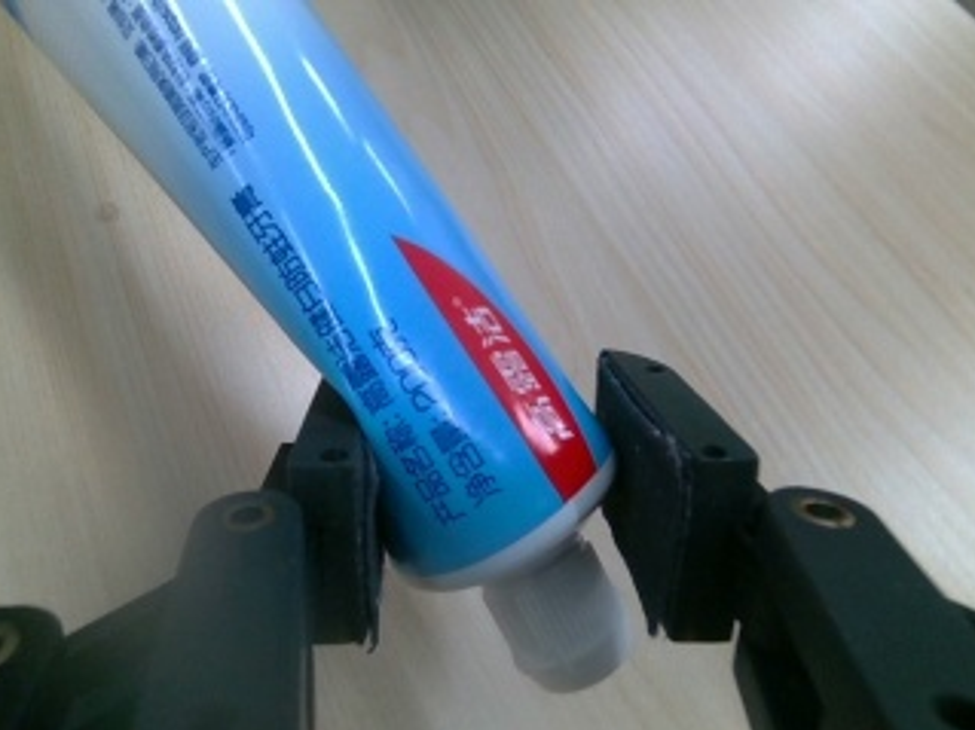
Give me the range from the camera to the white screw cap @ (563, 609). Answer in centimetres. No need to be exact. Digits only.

9

